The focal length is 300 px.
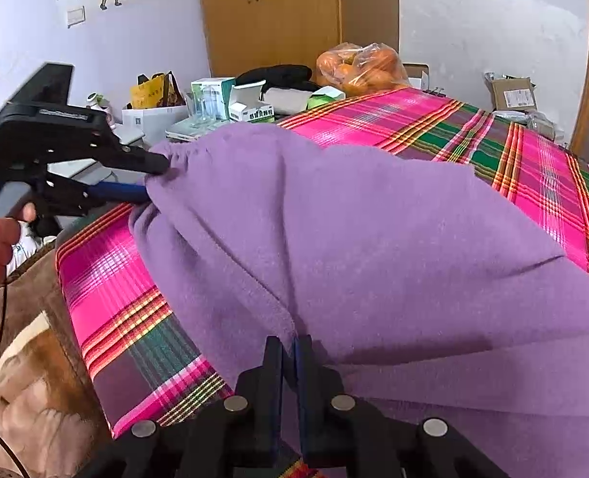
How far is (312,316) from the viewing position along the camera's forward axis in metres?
0.147

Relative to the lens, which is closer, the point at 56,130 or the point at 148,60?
the point at 56,130

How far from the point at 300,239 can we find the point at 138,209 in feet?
0.508

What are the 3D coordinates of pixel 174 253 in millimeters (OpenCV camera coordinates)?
(-81, 9, 190)

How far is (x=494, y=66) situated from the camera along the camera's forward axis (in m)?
0.970

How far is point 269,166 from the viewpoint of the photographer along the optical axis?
0.756 ft

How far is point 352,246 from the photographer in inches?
6.58

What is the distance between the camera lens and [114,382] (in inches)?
5.23

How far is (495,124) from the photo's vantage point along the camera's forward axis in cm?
43.7

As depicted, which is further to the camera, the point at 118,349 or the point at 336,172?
the point at 336,172

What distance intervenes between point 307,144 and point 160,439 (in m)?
0.239

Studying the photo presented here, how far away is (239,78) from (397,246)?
85.5 centimetres

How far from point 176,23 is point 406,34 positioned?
115.2cm

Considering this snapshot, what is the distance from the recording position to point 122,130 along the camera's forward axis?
36.47 inches

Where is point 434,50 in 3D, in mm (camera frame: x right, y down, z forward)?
(687, -954, 1135)

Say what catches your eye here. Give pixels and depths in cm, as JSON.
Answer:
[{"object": "purple garment", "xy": [365, 237], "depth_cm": 16.9}, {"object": "cluttered desk", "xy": [194, 123], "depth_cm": 83.5}]

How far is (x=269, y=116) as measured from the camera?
0.673m

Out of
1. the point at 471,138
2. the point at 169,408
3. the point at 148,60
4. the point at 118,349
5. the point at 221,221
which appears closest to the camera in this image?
the point at 169,408
